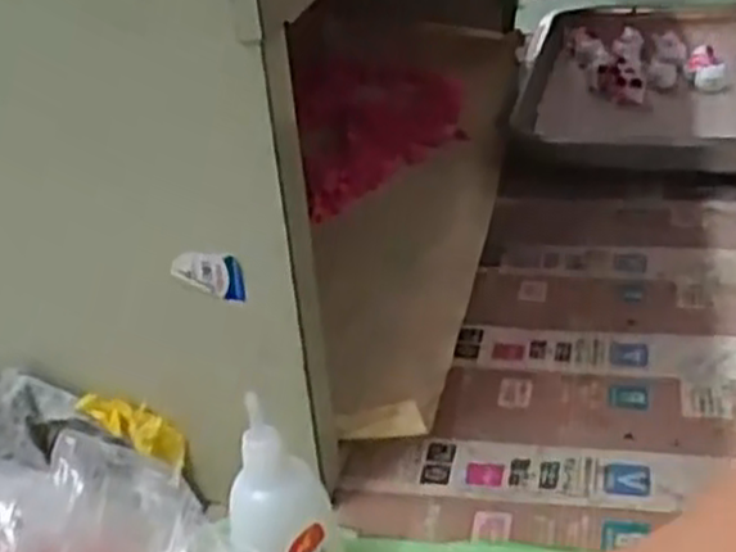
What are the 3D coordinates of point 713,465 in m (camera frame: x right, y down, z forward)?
(0.149, 0.082, 0.428)

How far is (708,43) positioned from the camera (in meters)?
0.739

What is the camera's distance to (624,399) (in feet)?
1.558

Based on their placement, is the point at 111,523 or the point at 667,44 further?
the point at 667,44

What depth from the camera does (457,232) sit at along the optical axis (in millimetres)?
610

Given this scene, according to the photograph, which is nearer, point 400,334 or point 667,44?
point 400,334

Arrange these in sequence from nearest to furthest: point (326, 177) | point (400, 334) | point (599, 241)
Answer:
point (400, 334) < point (599, 241) < point (326, 177)

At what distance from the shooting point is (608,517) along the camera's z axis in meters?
0.411

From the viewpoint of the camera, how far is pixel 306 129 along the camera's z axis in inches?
29.39

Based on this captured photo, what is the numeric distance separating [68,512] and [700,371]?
297 millimetres

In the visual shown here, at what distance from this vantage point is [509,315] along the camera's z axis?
0.546 meters

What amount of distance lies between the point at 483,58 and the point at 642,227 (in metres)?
0.251

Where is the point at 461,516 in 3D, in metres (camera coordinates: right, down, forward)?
(0.040, 0.102, 0.429)

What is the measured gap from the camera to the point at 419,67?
80.9 cm

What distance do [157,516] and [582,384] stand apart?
0.223 metres

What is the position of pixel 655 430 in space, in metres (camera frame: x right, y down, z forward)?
(0.131, 0.071, 0.455)

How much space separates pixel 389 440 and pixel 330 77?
1.364 feet

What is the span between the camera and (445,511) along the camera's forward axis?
0.432 m

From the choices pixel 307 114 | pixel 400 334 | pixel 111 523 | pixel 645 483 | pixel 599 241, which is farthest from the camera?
pixel 307 114

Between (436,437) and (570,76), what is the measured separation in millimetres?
392

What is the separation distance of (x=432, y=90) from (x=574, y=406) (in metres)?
0.368

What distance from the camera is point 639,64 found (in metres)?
0.736
